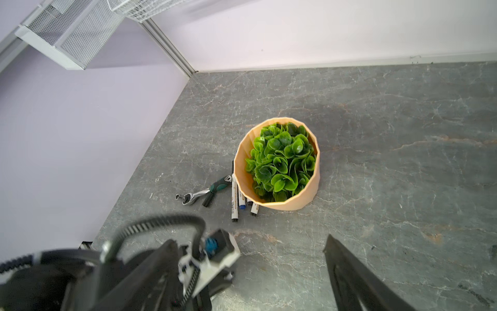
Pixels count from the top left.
**What is the forward (approach-axis) distance from the jaw tips to the metal wrench seen at column 200, row 193?**
It's 11.6 in.

**Where does the metal wrench seen at column 200, row 193 sit laterally compared with the fingertips?**
It comes to 5.0 in left.

